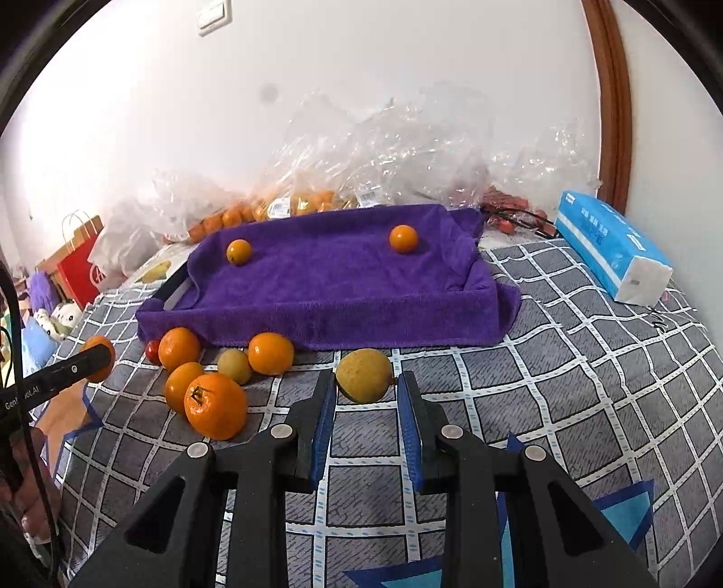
viewer distance to point (431, 381) ... 17.0 cm
camera distance difference point (379, 342) vs point (443, 462) ... 12.9 cm
point (168, 268) distance from viewpoint ... 39.0 cm
real distance point (443, 462) to point (335, 312) ... 13.6 cm
distance from camera to point (371, 110) ... 41.6 cm
range point (168, 268) to point (448, 366) ... 46.5 cm
depth at point (448, 366) ... 17.7 cm
